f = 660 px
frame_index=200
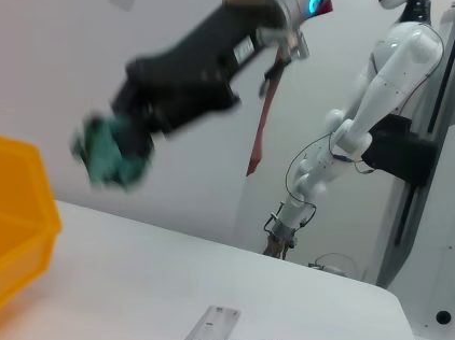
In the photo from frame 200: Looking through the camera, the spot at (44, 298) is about 54.4 cm away.
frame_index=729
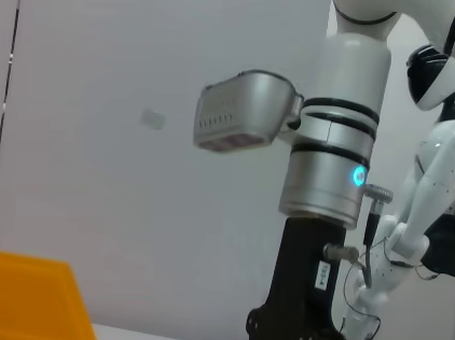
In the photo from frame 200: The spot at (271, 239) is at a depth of 214.8 cm.
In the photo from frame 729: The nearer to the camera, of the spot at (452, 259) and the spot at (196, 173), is the spot at (196, 173).
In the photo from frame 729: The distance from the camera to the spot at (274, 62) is 81.2 cm.
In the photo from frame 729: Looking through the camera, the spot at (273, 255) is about 81.0 cm away.
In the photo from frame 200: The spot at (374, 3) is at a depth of 233.6 cm.
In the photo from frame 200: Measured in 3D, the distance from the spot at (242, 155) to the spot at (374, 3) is 168.8 cm.
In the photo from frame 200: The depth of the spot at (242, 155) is 83.0 cm.
